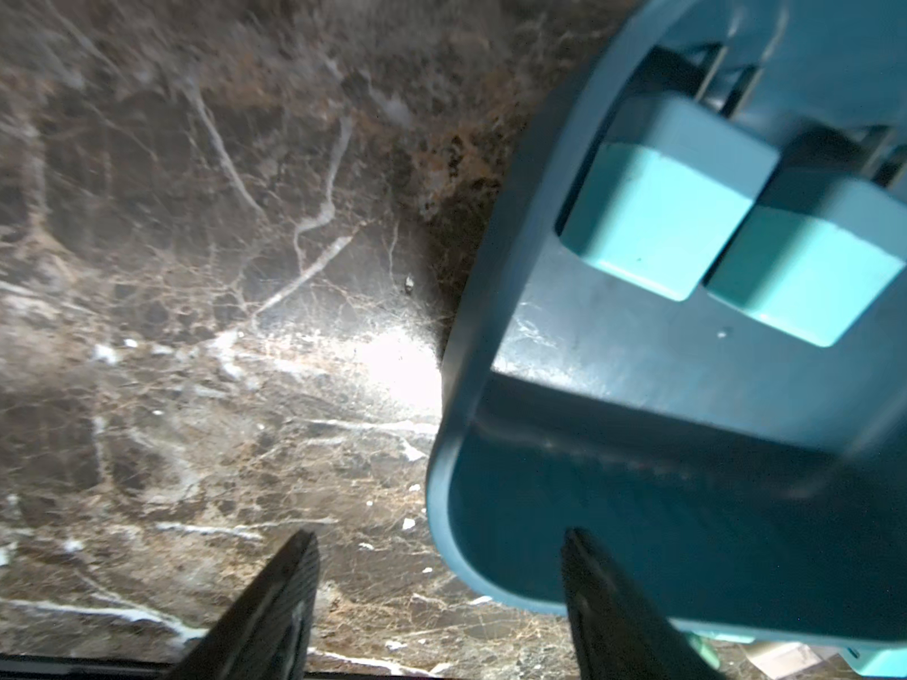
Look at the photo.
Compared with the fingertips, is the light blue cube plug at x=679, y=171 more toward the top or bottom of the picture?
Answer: The light blue cube plug at x=679, y=171 is nearer the top of the picture than the fingertips.
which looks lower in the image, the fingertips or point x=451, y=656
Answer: Point x=451, y=656 is lower in the image.
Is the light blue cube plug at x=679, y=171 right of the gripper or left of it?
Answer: Right.
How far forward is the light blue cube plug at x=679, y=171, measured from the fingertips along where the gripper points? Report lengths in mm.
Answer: Roughly 47 millimeters ahead of the tips.
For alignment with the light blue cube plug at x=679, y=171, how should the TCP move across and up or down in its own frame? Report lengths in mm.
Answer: It's 65 millimeters right and 78 millimeters up.
